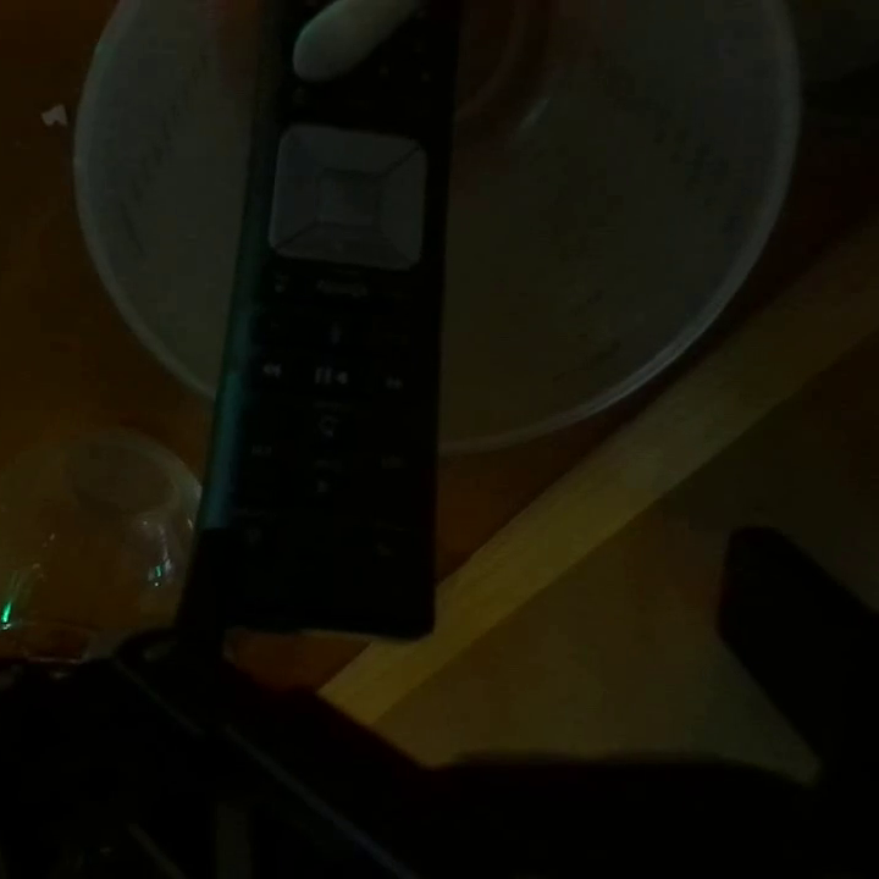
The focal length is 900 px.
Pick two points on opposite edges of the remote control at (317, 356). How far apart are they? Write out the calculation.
Physical size ~ 12.6 cm
Endpoints: (306, 629), (330, 80)
Apparent size = sqrt((330 - 306)**2 + (629 - 80)**2) = 550 px
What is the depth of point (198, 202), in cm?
22.5
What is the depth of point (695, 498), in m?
0.311
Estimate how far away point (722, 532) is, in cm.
29.9
